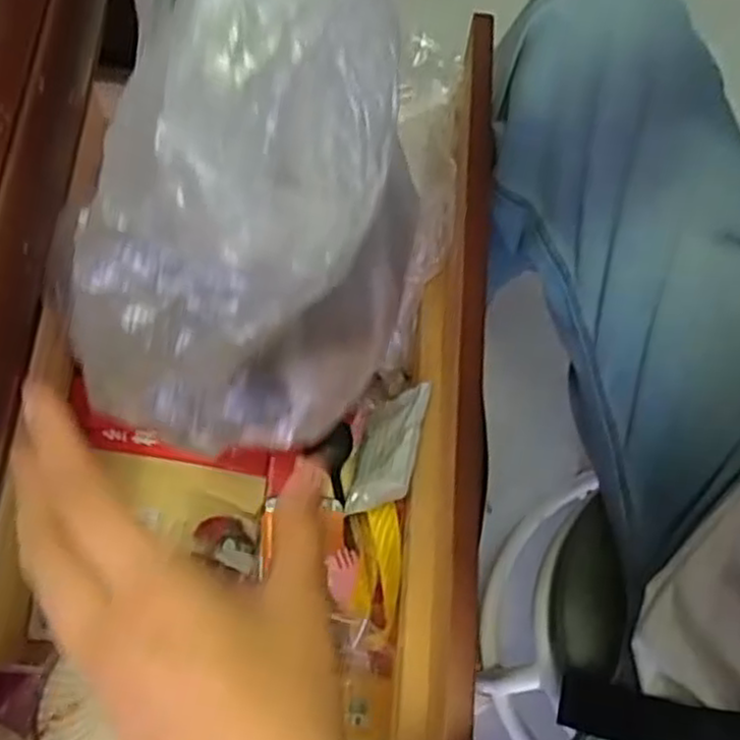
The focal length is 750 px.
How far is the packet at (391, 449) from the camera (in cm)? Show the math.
Edge pixels: (427, 383), (345, 514)
True span ~ 9.5 cm
Apparent span = sqrt((427 - 345)**2 + (514 - 383)**2) = 155 px
Depth = focal length * true span / apparent span = 750 * 9.5 / 155 = 46.0 cm
